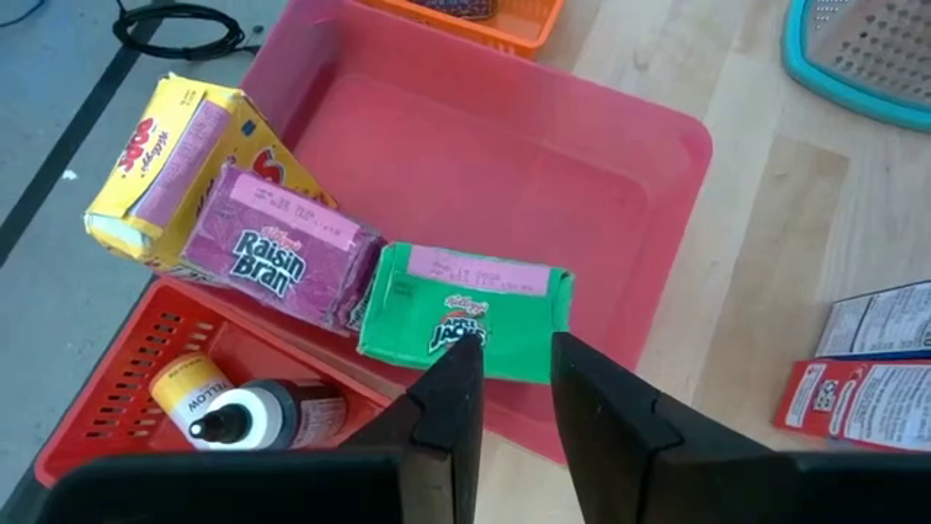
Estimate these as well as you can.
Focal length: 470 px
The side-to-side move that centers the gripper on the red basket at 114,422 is 204mm left.
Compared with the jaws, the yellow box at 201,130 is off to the left.
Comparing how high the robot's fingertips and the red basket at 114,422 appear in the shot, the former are higher.
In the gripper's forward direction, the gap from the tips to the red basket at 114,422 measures 112mm.
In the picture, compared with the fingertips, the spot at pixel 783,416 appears lower.
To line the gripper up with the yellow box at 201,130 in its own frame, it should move 117mm left and 43mm up.
